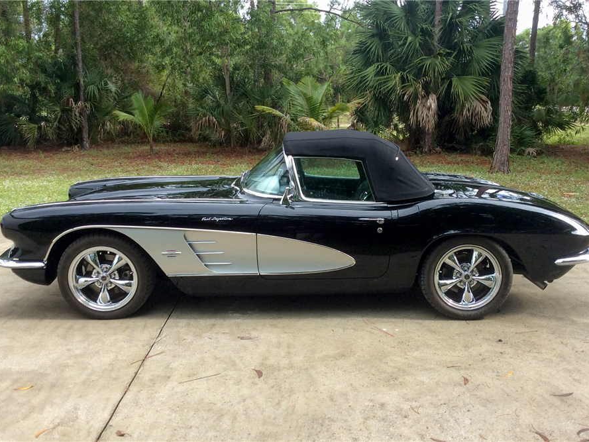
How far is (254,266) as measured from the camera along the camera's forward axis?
397 centimetres

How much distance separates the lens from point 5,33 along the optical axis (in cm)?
1580

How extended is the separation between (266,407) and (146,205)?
6.01ft

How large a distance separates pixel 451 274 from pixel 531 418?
4.58 feet

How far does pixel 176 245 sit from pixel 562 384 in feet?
8.78

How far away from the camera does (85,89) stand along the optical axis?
1624 cm

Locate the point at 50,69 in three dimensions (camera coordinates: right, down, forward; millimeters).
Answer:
(-7274, -4495, 15976)

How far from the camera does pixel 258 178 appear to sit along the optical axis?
4.33 metres

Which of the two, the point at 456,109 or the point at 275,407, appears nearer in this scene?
the point at 275,407

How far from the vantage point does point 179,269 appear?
3971 millimetres

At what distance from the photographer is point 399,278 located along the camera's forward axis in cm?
404

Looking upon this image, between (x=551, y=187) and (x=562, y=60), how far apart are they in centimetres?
676

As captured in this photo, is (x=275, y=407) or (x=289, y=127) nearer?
(x=275, y=407)

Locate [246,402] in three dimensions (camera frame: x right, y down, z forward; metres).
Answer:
(-0.27, 1.00, 2.97)

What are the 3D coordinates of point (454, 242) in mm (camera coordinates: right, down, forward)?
(1193, 158, 3987)

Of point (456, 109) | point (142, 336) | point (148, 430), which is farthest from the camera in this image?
point (456, 109)

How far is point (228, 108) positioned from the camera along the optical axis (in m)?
15.1

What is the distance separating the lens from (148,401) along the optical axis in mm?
2975

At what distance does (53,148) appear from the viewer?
17.0 m

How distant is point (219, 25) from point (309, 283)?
10.8 m

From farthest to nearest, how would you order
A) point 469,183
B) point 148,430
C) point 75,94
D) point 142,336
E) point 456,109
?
point 75,94, point 456,109, point 469,183, point 142,336, point 148,430

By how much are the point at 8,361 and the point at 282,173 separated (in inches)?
89.5

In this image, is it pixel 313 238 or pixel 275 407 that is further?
pixel 313 238
